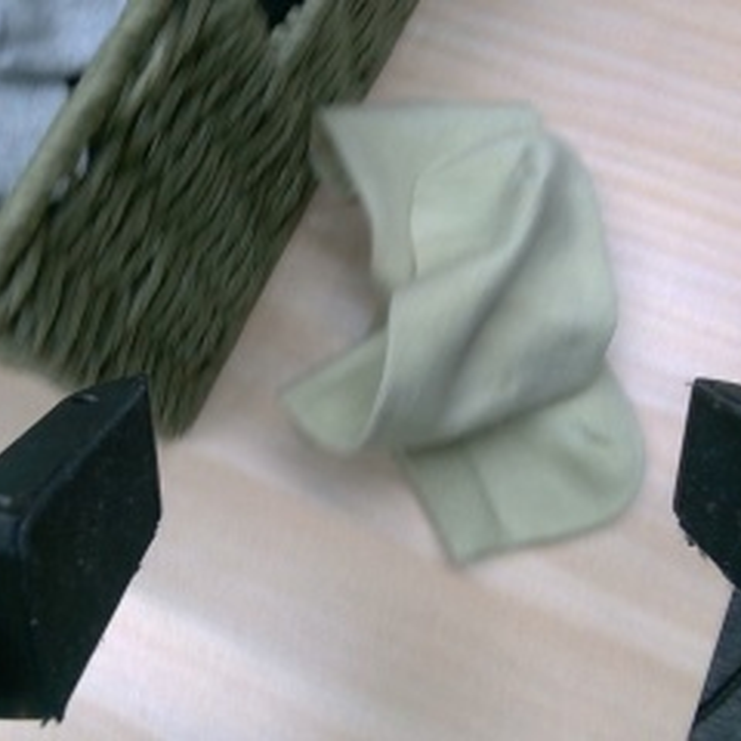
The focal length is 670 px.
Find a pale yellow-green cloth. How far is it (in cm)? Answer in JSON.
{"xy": [473, 390], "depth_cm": 18.7}
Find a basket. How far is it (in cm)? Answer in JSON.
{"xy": [100, 285], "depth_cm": 13.6}
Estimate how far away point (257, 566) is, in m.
0.206
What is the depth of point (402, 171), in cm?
20.1
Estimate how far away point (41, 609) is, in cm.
6.6
